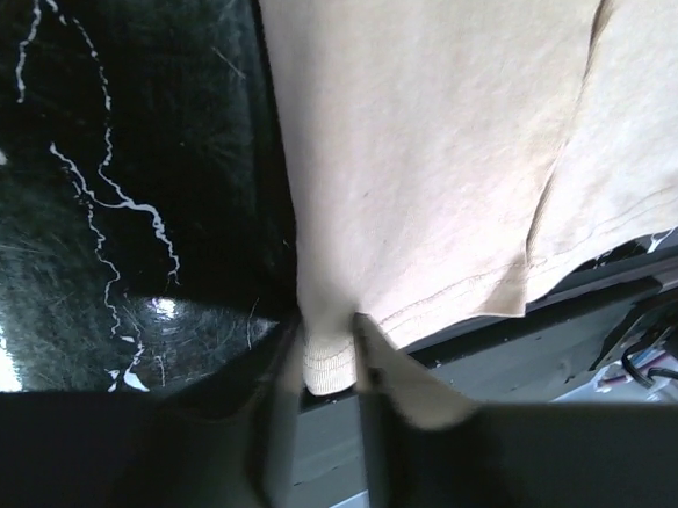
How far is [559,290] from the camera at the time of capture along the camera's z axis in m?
0.27

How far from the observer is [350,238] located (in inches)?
5.03

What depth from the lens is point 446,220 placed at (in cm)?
14.8

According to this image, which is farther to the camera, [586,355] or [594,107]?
[586,355]

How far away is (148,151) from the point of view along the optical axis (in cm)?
9.4

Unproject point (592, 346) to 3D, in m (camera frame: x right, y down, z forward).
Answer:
(0.192, 0.070, 0.341)

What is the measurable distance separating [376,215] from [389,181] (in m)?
0.01

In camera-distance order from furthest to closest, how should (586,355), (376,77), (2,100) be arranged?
(586,355), (376,77), (2,100)

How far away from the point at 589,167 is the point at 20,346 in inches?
7.50

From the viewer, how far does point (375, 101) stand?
106 millimetres

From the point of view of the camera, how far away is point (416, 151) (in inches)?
4.83

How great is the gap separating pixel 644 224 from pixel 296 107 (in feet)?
0.66

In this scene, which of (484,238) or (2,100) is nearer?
(2,100)

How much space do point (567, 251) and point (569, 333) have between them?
0.13m

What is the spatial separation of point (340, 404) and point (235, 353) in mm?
76

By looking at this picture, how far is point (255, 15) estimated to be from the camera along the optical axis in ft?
0.29

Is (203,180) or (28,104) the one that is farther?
(203,180)

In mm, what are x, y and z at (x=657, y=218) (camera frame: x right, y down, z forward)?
(157, -17, 224)

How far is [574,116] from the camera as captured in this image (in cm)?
14.7

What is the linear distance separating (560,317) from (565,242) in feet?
0.35

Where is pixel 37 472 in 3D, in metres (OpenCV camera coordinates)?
(-0.021, 0.015, 0.030)

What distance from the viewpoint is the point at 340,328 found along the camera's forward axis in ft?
0.49

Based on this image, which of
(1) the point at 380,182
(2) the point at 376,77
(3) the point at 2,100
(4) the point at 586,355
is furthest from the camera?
(4) the point at 586,355
